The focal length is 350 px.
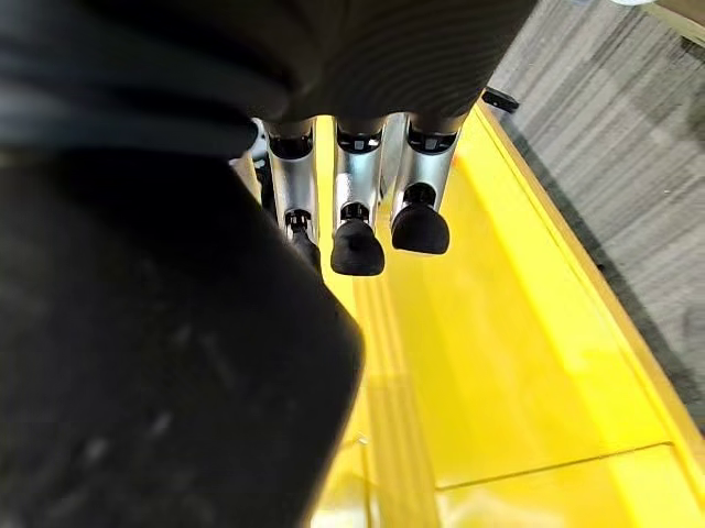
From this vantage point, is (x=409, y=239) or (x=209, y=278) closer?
(x=209, y=278)

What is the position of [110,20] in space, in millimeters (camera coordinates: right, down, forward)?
(-25, -29, 39)

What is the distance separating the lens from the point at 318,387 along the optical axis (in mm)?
53

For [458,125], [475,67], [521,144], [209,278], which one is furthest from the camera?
[521,144]

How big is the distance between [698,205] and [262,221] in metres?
0.665

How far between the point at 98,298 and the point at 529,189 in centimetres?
61.0

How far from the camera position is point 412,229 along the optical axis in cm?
13.6

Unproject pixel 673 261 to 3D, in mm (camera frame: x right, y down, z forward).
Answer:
(480, -28, 491)

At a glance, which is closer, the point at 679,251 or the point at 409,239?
the point at 409,239

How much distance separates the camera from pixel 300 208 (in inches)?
5.89

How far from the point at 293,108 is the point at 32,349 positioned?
0.063 m

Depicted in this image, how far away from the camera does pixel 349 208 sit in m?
0.150

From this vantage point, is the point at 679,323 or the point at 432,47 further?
the point at 679,323

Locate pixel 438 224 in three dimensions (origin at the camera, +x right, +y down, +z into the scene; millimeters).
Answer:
(41, -22, 136)

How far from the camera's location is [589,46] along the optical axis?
25.97 inches

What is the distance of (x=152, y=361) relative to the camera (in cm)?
4.4

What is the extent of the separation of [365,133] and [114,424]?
115 mm

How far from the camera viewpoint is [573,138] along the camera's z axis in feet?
2.215

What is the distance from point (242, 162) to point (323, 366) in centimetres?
4.2

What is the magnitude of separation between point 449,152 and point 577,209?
0.666 metres

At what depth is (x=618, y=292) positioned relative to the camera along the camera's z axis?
1.829 feet

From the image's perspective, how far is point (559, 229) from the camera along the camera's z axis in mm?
487

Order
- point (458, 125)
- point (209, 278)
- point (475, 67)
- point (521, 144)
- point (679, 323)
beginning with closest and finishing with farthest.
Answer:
point (209, 278) → point (475, 67) → point (458, 125) → point (679, 323) → point (521, 144)
